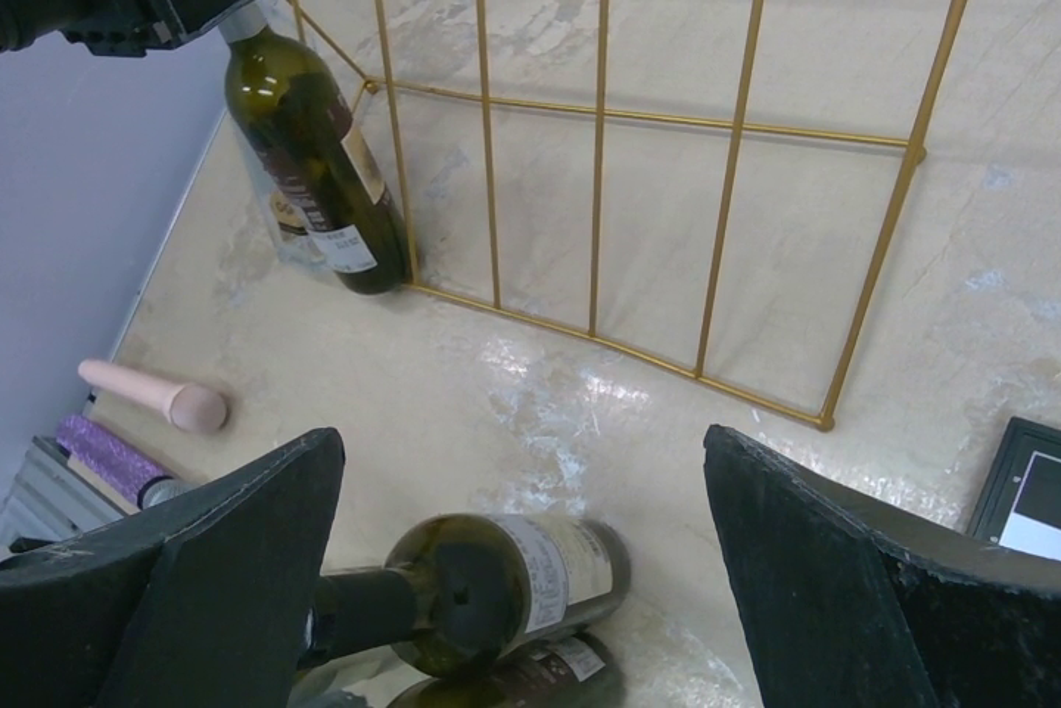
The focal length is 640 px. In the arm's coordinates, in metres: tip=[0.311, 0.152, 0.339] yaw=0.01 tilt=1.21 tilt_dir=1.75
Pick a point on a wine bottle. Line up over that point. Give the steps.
Wine bottle: at (285, 102)
Where the gripper would land: (725, 557)
Error right in the image ≈ -0.224 m
Error up in the image ≈ 0.287 m
Image right, in the arm's axes = (cos(yaw), sin(yaw)) = (cos(0.01), sin(0.01)) = (1.000, 0.010)
Image up, in the arm's axes = (-sin(yaw), cos(yaw)) = (-0.010, 1.000)
Move = error right · image right + error up · image up = -0.224 · (1.000, 0.010) + 0.287 · (-0.010, 1.000) = (-0.227, 0.285) m
Target = tip + move = (0.311, 0.152) + (-0.227, 0.285) = (0.084, 0.437) m
Length of the move = √((-0.227)² + 0.285²) = 0.364 m
Already lined up (within 0.02 m)? 0.364 ≥ 0.02, so no
